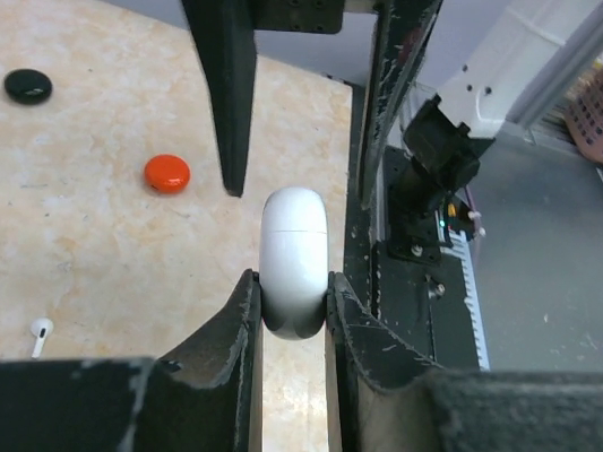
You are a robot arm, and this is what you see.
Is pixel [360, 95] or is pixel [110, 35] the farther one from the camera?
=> Pixel [360, 95]
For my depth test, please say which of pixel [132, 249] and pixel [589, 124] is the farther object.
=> Pixel [589, 124]
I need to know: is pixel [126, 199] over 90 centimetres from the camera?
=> No
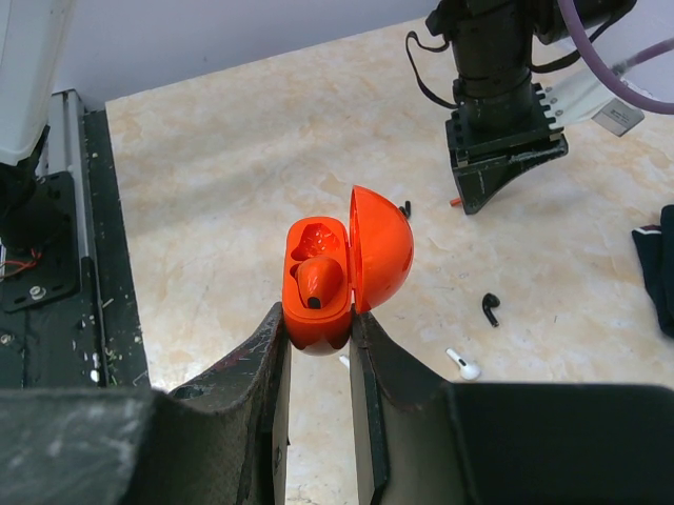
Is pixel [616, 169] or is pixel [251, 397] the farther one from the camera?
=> Pixel [616, 169]
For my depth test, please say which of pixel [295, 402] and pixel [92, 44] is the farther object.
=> Pixel [92, 44]
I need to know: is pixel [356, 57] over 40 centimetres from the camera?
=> Yes
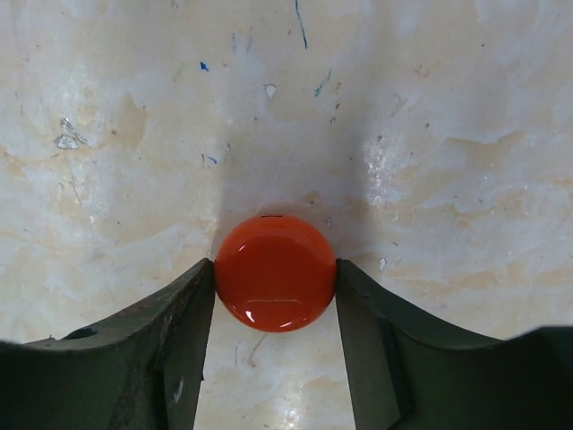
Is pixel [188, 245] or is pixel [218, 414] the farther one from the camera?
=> Pixel [218, 414]
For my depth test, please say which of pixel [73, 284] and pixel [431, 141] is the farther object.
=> Pixel [73, 284]
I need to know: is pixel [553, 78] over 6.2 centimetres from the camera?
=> Yes
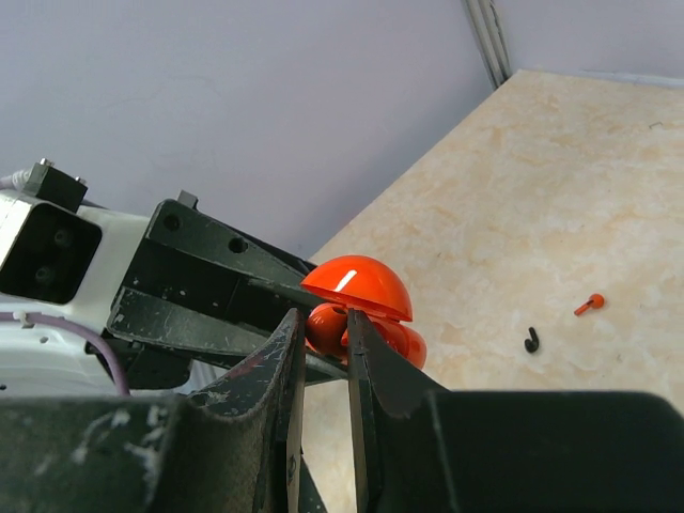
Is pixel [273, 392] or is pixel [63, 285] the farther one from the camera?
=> Pixel [63, 285]
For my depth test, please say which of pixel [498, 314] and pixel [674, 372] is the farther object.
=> Pixel [498, 314]
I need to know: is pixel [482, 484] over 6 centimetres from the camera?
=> No
